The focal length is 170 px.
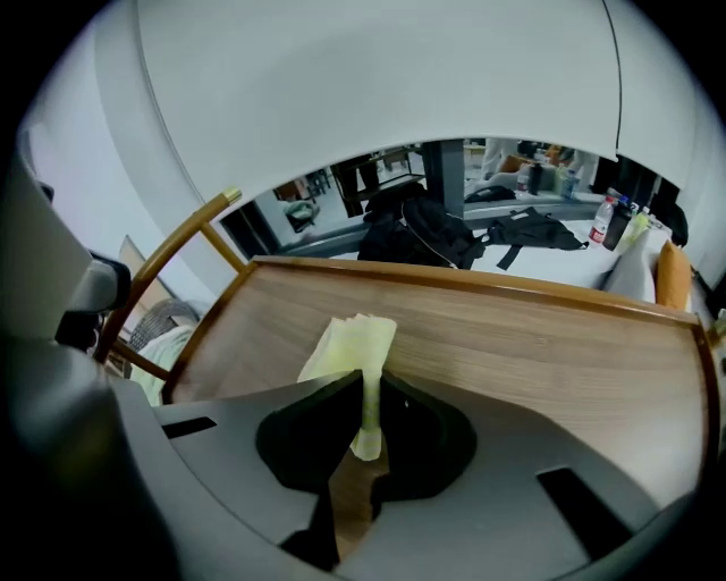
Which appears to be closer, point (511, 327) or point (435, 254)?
point (511, 327)

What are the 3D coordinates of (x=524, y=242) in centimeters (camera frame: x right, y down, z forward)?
(56.3, -16.9, 48.6)

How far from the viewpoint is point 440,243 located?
51.9 centimetres

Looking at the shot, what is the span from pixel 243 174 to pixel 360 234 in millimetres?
500

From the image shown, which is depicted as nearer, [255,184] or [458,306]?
[458,306]

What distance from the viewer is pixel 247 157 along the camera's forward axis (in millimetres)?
382

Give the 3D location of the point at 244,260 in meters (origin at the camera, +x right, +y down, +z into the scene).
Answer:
(-0.586, -0.131, 0.692)

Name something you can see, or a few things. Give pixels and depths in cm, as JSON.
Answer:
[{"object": "shelf", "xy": [522, 329], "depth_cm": 9.3}, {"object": "cloth", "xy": [348, 345], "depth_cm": 12.2}]

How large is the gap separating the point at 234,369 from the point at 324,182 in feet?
16.306

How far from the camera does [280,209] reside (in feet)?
3.290

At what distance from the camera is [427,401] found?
6.5cm

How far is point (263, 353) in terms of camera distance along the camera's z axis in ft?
0.487

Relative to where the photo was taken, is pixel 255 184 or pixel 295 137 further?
pixel 255 184

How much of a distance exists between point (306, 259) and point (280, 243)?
34.73 inches

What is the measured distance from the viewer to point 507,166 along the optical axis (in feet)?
2.804

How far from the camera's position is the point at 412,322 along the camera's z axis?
0.125 m

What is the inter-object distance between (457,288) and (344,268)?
0.108 metres

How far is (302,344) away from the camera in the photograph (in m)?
0.143
